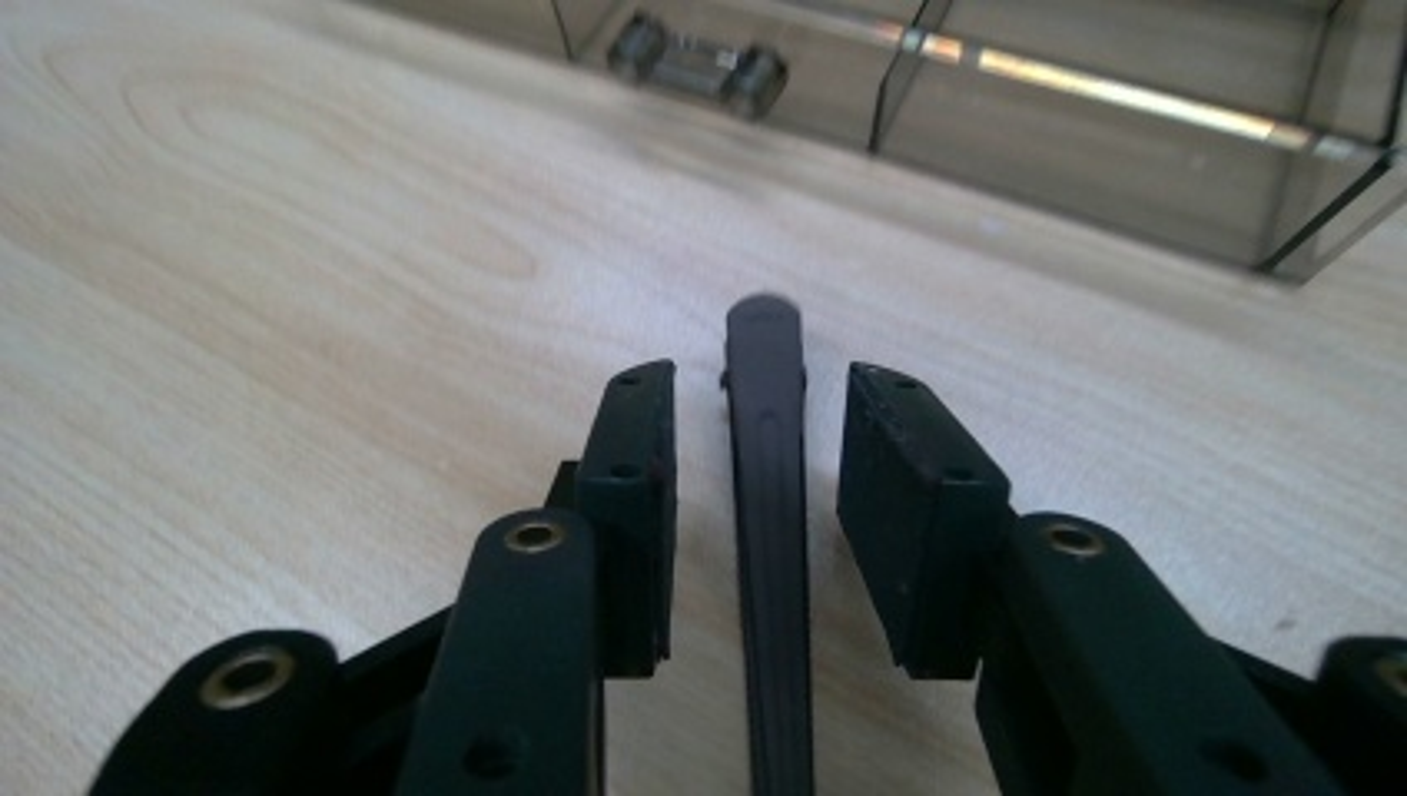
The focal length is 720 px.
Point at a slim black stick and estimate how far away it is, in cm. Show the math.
Position in the image: (764, 499)
Edges: (738, 546), (805, 544)
Apparent size = √((805 − 738)² + (546 − 544)²) = 67 px
Actual size ≈ 1.0 cm
Distance = focal length × actual size / apparent size = 720 × 1.0 / 67 = 10.7 cm
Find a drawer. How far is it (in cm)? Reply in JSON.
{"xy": [1076, 150], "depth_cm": 12.2}
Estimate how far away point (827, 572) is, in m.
0.111
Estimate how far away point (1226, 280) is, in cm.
12.7
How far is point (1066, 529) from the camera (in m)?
0.069
